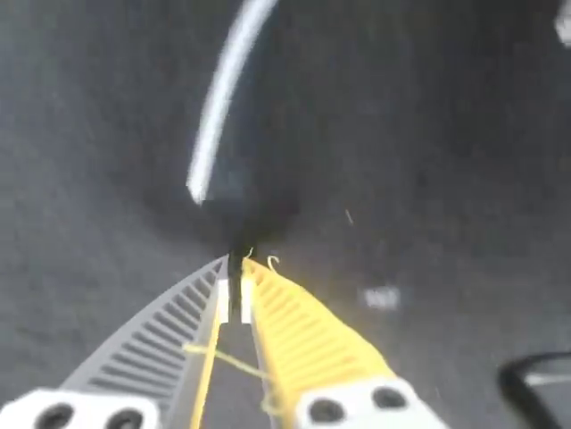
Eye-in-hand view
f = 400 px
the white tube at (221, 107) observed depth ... 10.3 centimeters.
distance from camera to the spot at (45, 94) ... 9.7 centimeters.
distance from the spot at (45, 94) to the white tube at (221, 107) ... 4.1 centimeters.
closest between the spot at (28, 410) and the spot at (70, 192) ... The spot at (28, 410).
